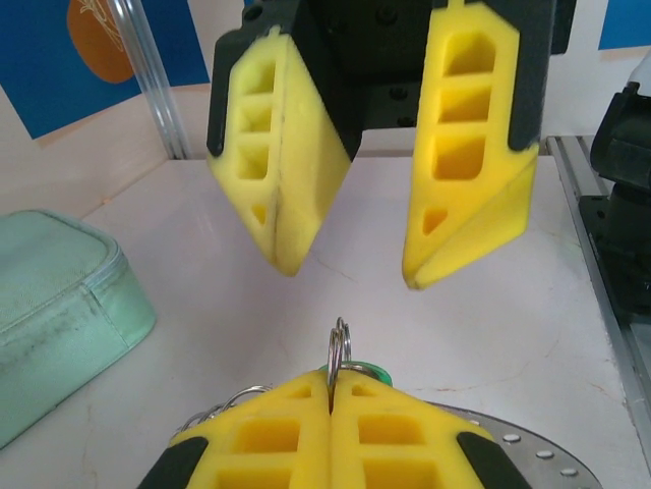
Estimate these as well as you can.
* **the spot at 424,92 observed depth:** 90 millimeters.
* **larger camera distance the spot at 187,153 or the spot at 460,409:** The spot at 187,153.
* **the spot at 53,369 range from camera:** 319 millimeters.
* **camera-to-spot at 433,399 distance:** 289 millimeters.
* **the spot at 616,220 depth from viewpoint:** 365 millimeters.
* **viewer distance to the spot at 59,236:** 396 millimeters.
